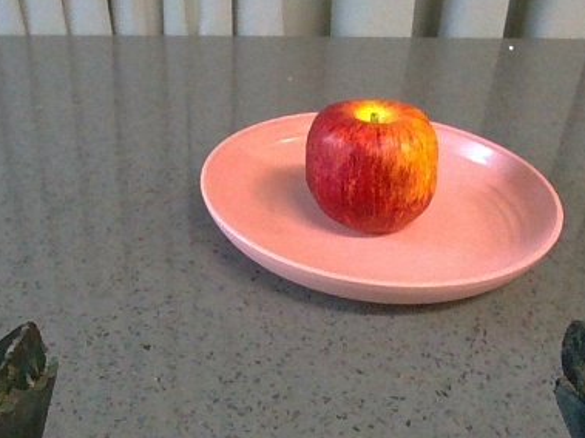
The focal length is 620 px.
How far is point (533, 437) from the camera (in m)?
0.223
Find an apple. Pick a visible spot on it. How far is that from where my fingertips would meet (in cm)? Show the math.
Where the fingertips would meet: at (291, 331), depth ~ 10.2 cm
Apple: at (369, 162), depth ~ 29.6 cm
Ahead = object depth - fingertip depth = 29.6 - 10.2 = 19.4 cm
Right of the fingertips ~ 5.5 cm
Down from the fingertips ~ -4.0 cm
Distance = sqrt(ahead**2 + right**2 + down**2) = sqrt(19.4**2 + 5.5**2 + (-4.0)**2) = 20.6 cm
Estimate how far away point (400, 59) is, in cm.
64.6
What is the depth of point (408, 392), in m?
0.242
